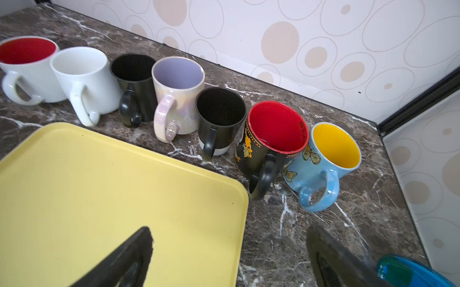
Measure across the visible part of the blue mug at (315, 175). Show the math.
Physical span ≈ 13.7 cm
Edge pixels: (299, 199), (346, 132)
Span in the image = √((346 - 299)² + (199 - 132)²) = 82 px
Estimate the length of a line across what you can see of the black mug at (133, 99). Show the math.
Physical span ≈ 13.3 cm
Edge pixels: (132, 54), (135, 127)
Span in the image = √((135 - 132)² + (127 - 54)²) = 73 px
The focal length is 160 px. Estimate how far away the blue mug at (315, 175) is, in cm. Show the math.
Depth = focal length · physical span / span in the image = 160 · 13.7 / 82 = 26.7 cm
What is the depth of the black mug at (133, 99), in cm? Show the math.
Depth = focal length · physical span / span in the image = 160 · 13.3 / 73 = 29.2 cm
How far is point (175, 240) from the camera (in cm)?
23.9
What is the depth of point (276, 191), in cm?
31.9
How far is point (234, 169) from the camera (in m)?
0.326
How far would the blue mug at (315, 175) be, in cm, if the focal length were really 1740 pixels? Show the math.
Depth = focal length · physical span / span in the image = 1740 · 13.7 / 82 = 290.7 cm
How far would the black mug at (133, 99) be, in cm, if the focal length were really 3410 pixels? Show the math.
Depth = focal length · physical span / span in the image = 3410 · 13.3 / 73 = 621.3 cm
